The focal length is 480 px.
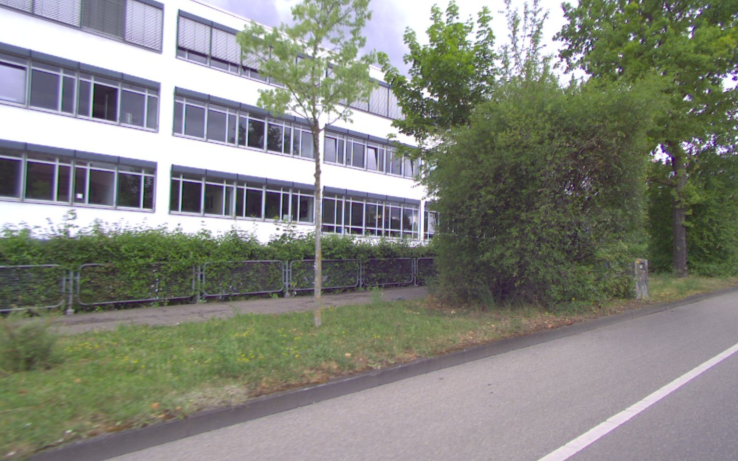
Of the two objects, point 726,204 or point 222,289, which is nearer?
point 222,289

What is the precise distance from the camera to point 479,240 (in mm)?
9954

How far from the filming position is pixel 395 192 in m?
32.5

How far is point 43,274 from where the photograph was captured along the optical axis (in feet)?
29.4

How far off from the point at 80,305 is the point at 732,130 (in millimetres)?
21632

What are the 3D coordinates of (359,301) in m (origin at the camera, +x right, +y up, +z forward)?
(-0.21, -1.54, 10.70)

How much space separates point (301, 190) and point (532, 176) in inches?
857

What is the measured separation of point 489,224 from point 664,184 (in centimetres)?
1328

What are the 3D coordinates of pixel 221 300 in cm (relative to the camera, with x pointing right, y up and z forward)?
(-363, -166, 1167)

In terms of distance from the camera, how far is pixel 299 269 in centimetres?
1284

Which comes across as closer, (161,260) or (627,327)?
(627,327)

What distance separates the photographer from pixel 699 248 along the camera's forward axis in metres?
19.1

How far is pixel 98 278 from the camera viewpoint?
378 inches

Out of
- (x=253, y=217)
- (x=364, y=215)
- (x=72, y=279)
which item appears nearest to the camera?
(x=72, y=279)

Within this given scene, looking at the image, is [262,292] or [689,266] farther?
[689,266]

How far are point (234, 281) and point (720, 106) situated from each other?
18679 mm

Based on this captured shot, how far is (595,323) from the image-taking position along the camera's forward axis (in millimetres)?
8395

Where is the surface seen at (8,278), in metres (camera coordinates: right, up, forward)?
(-6.61, -0.84, 8.67)

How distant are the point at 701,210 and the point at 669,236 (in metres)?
1.53

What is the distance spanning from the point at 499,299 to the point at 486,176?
2645mm

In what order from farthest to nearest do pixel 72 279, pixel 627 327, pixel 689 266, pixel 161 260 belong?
1. pixel 689 266
2. pixel 161 260
3. pixel 72 279
4. pixel 627 327

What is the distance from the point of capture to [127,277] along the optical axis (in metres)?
9.92

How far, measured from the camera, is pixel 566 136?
8.99 m
